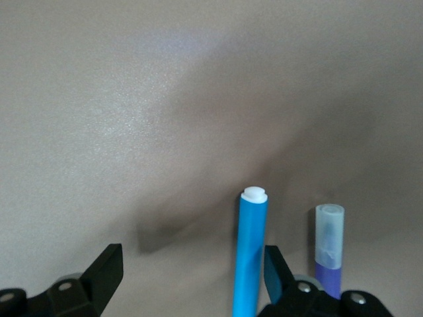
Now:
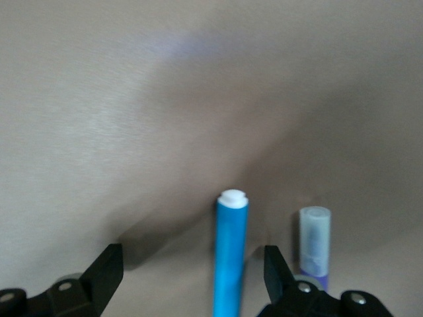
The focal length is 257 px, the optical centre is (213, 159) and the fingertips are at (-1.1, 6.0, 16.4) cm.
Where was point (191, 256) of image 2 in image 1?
[213, 247]
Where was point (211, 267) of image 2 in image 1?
[232, 258]
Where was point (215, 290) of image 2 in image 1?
[235, 279]
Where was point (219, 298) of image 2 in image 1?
[239, 286]
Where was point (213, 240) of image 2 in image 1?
[235, 233]
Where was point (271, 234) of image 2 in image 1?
[289, 227]
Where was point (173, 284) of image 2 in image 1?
[195, 274]
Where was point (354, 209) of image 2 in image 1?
[366, 206]
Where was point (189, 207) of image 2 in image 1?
[214, 201]
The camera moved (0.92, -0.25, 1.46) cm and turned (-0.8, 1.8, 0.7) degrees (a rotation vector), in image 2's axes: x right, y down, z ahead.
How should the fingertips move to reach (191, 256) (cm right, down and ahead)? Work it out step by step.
Same point in image 1: (213, 247)
Lens distortion: small, but the point shifts too little to triangulate reliably
Depth ~ 15.2 cm
Right of the camera = (x - centre x) * depth / focal length = (191 - 213) * 15.2 / 257 = -1.3 cm
Down from the camera = (y - centre y) * depth / focal length = (256 - 159) * 15.2 / 257 = 5.7 cm
Offset = (right, down, depth) - fingertips = (-1.3, 5.7, 15.2) - (-1.1, 6.0, 16.4) = (-0.2, -0.3, -1.2) cm
Between the fingers? yes
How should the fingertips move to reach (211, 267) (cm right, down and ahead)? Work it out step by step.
Same point in image 1: (232, 258)
Lens distortion: small
With the camera's turn undone = (232, 258) rotated by (0.8, -1.8, -0.7) degrees = (225, 254)
Shift in x = 225 - 211 = 14 px
Pixels from centre = 225 - 213 = 12 px
Depth = (focal length * move right - pixels from centre * move ahead) / shift = (257 * 0.92 - 12 * 1.46) / 14 = (236.44 - 17.52) / 14 = 218.92 / 14 = 15.6 cm
Right of the camera = (x - centre x) * depth / focal length = (211 - 213) * 15.6 / 257 = -0.1 cm
Down from the camera = (y - centre y) * depth / focal length = (267 - 159) * 15.6 / 257 = 6.6 cm
Offset = (right, down, depth) - fingertips = (-0.1, 6.6, 15.6) - (-1.1, 6.0, 16.4) = (1.0, 0.6, -0.8) cm
Between the fingers? yes
